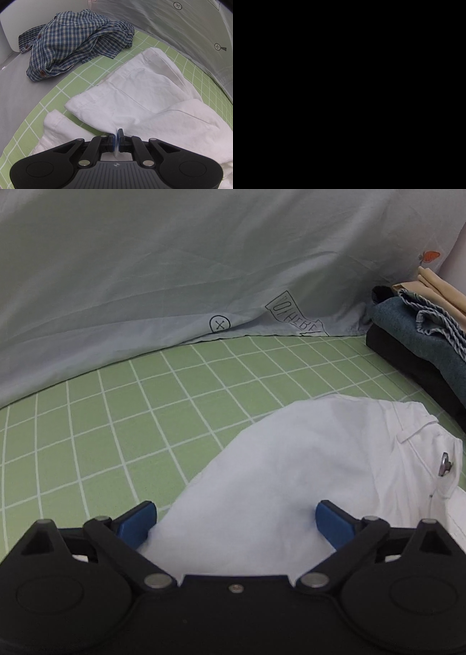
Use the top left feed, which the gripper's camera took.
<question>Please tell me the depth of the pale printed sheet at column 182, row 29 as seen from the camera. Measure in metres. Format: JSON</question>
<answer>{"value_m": 0.25}</answer>
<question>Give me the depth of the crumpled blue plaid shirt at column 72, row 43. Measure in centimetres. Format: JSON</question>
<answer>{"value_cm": 18}</answer>
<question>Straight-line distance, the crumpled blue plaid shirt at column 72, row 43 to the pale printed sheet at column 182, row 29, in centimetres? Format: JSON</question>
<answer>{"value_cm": 34}</answer>
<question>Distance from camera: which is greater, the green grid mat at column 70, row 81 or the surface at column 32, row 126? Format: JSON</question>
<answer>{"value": "green grid mat at column 70, row 81"}</answer>
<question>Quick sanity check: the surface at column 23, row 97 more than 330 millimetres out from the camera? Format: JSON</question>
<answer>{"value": false}</answer>
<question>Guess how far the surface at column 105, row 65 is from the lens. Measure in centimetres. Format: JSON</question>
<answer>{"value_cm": 23}</answer>
